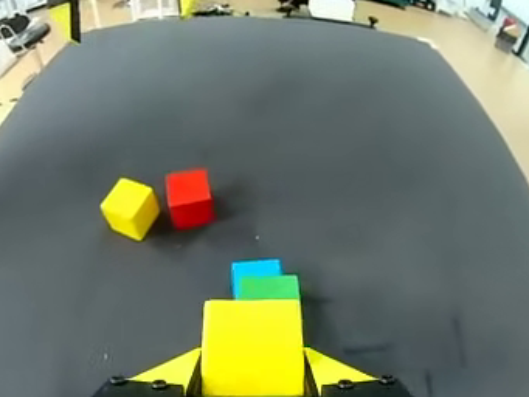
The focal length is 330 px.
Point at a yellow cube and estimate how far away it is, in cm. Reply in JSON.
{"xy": [127, 207], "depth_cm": 21.8}
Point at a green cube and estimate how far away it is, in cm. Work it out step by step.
Pixel: (256, 287)
Edge pixels: (239, 286), (298, 286)
Size in pixels = 298 - 239 = 59 px
Physical size ~ 2.9 cm
Distance from the camera = focal length * physical size / size in pixels = 330 * 2.9 / 59 = 16.2 cm
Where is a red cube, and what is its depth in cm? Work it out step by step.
Pixel: (186, 189)
Edge pixels: (184, 170), (195, 226)
Size in pixels = sqrt((195 - 184)**2 + (226 - 170)**2) = 57 px
Physical size ~ 4.3 cm
Distance from the camera = focal length * physical size / size in pixels = 330 * 4.3 / 57 = 24.9 cm
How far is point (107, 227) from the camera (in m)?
0.243
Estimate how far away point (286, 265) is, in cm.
23.4
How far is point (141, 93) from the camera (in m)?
0.341
